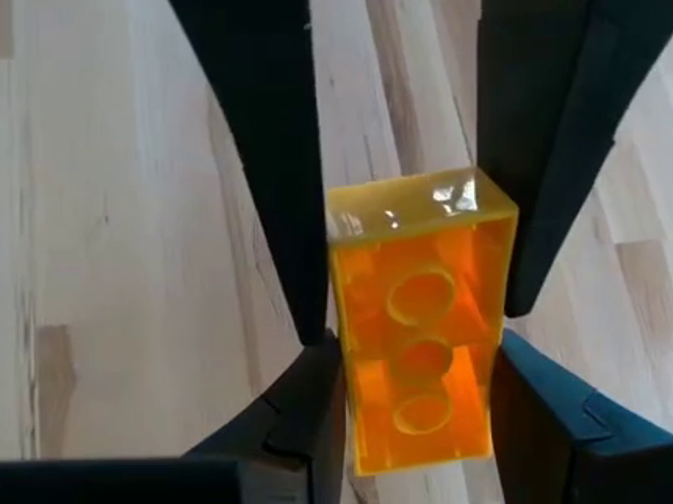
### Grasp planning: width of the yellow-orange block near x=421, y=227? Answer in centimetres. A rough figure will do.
roughly 3 centimetres

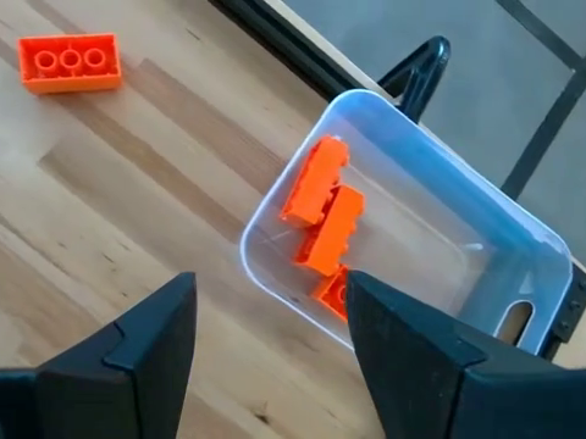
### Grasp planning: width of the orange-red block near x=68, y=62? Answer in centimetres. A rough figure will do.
roughly 4 centimetres

